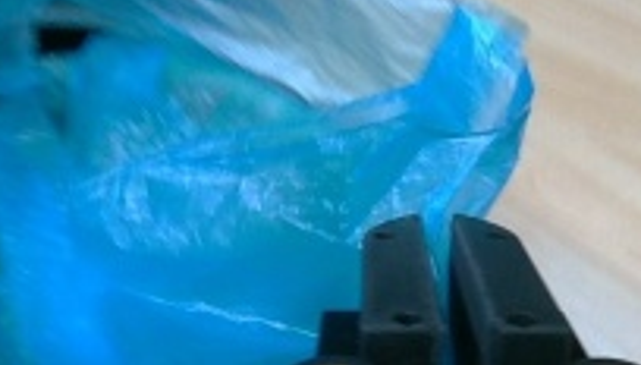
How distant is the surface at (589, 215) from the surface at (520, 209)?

1.5 inches

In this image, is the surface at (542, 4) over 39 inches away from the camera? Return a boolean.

False

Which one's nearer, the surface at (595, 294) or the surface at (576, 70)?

The surface at (595, 294)

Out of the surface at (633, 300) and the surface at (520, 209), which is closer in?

The surface at (633, 300)

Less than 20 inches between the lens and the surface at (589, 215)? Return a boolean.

True

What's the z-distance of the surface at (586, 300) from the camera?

13.0 inches

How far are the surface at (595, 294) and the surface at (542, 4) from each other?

10.1 inches

